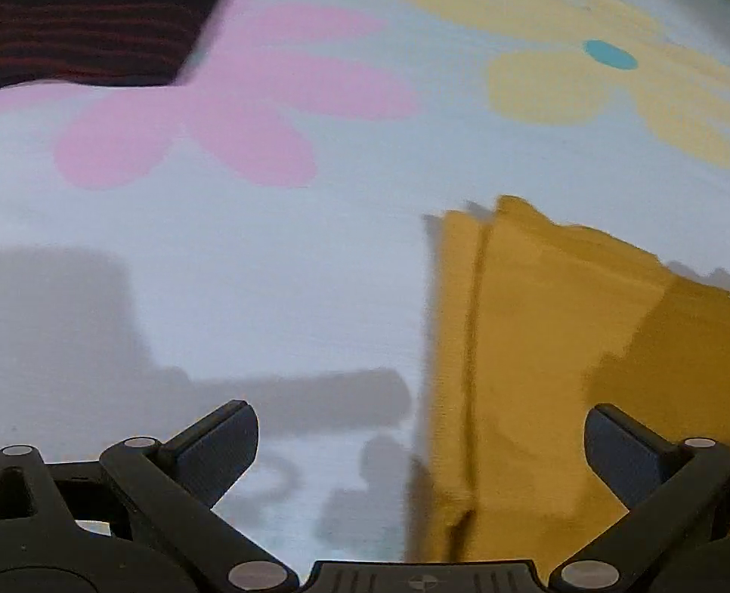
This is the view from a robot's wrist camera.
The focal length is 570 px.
Estimate how far from the lens the spot at (371, 277) is. Report lengths in centimeters. Roughly is fine. Return JSON.
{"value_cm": 23}
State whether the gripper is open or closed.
Open
Depth to the spot at (378, 260), please. Report lengths in centimeters. Roughly is fine. Return JSON.
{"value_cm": 24}
How much is the distance from the spot at (652, 355) to the mustard-yellow knit garment @ (579, 350) in centimeters? Roughly is fine. Return JSON.
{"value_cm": 4}
Tell me the depth offset from the mustard-yellow knit garment @ (579, 350) to the spot at (691, 45). Report lengths in centimeters. Roughly is fine. Return JSON.
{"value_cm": 20}
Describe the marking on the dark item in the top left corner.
Thin reddish stripes
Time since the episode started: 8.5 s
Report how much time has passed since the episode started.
8.5 s
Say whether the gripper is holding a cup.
No, it isn't.
